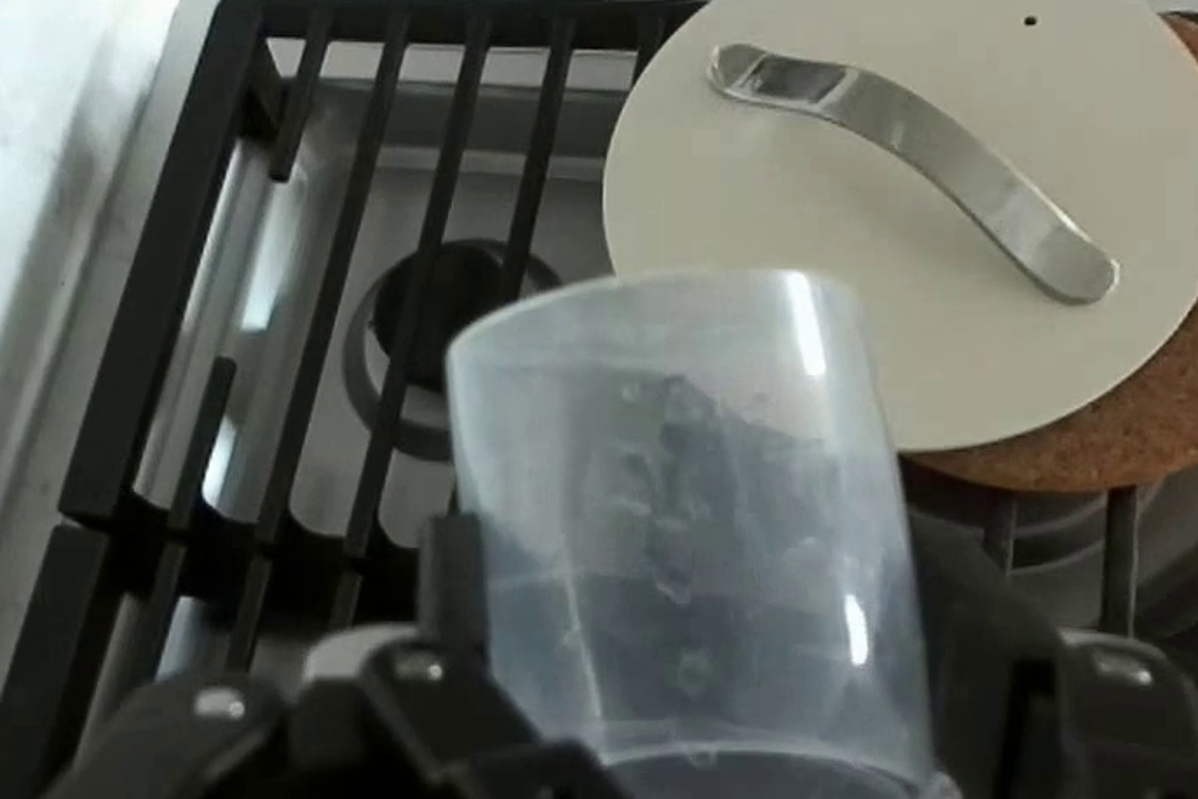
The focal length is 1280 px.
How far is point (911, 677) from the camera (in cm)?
14.7
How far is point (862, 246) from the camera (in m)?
0.43
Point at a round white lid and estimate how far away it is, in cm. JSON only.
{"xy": [972, 16], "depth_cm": 44.7}
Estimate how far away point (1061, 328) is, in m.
0.40
